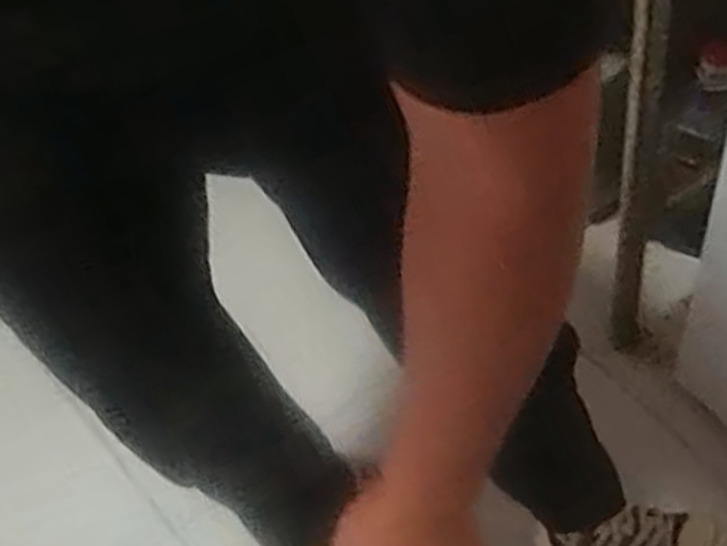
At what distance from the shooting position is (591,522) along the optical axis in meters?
0.935

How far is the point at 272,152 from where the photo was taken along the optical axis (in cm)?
71.8

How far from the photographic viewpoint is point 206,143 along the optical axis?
734 millimetres

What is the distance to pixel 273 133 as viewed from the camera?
71.5cm

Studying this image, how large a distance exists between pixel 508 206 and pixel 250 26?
1.241 ft

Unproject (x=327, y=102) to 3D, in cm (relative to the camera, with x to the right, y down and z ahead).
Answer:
(-2.0, -12.2, 69.0)

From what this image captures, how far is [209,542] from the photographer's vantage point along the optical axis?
115.8cm

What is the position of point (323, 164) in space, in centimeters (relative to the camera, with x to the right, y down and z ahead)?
(-2.4, -7.8, 70.0)

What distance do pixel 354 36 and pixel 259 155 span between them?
121 millimetres

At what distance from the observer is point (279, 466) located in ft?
3.554

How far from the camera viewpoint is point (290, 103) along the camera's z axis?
705 millimetres

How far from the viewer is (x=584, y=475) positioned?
3.166 feet

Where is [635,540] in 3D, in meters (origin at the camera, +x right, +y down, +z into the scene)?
(0.309, 0.306, 0.927)

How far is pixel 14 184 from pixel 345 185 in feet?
0.786

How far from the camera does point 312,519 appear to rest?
1.076 metres

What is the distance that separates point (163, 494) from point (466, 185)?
37.44 inches
